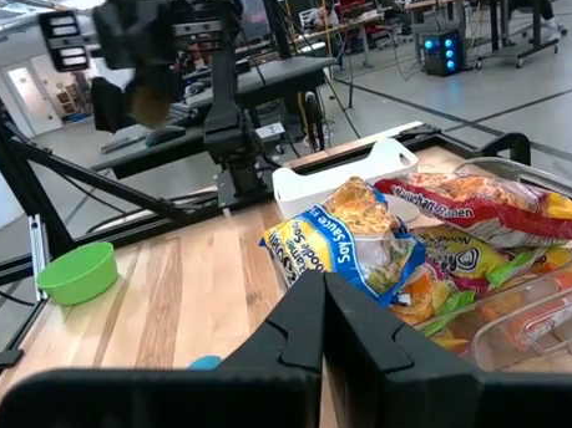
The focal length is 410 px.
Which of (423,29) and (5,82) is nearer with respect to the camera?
(5,82)

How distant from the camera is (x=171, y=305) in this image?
0.533 metres

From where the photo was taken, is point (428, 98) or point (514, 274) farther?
point (428, 98)

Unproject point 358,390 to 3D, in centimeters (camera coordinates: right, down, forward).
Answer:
(1.2, 3.0, 6.9)

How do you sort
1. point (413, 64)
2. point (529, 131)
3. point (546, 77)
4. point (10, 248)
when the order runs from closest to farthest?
point (529, 131)
point (10, 248)
point (546, 77)
point (413, 64)

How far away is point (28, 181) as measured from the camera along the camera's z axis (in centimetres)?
69.2

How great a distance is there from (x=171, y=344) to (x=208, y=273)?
136 mm

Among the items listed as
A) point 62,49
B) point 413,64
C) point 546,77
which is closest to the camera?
point 62,49

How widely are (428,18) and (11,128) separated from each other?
590.2 centimetres

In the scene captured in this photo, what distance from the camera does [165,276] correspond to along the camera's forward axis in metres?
0.606

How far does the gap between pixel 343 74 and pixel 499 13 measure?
212.0 centimetres

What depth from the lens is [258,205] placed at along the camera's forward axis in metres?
0.745

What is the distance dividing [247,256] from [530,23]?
229.89 inches

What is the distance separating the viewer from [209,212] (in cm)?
75.6

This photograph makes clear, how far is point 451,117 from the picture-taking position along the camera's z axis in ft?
11.573

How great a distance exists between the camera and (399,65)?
5780 millimetres

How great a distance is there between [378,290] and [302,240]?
0.071 m

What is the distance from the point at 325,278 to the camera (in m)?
0.099

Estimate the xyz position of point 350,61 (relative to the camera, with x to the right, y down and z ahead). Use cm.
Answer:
(98.9, -232.7, 619.8)

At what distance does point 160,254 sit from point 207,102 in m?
0.677

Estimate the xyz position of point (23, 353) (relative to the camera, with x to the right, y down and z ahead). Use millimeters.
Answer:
(-345, 184, 523)

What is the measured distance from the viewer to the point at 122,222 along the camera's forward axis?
0.846m

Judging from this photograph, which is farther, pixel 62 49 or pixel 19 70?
pixel 19 70
